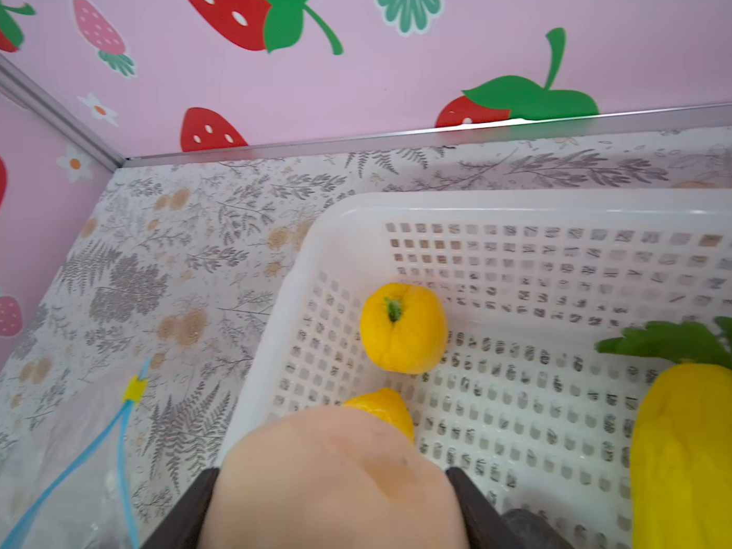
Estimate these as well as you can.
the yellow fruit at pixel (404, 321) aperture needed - 59 millimetres
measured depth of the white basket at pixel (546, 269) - 216 millimetres
